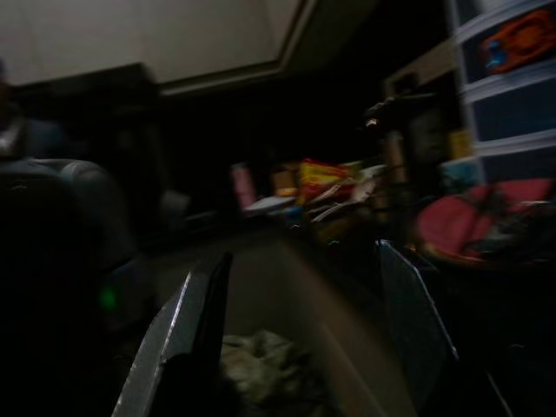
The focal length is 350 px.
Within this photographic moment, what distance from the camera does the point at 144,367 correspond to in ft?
0.219

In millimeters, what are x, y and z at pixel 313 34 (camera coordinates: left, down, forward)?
(-98, -478, 1005)

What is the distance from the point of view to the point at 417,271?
0.085m

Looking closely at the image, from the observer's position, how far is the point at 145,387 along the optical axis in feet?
0.208

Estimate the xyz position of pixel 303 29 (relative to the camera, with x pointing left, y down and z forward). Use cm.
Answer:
(-6.7, -47.1, 95.9)

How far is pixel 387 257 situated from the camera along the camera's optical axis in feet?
0.340

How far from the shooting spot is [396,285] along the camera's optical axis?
0.316 feet

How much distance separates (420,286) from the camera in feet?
0.267

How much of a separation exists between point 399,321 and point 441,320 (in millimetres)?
23

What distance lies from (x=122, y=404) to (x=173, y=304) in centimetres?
2.2

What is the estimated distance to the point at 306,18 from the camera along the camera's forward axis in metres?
0.903

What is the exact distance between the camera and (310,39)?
1.042m

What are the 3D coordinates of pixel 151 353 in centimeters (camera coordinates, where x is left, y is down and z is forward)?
(2.5, 3.0, 6.9)

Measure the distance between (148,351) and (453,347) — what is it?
59 millimetres

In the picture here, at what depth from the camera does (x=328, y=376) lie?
76.0 cm
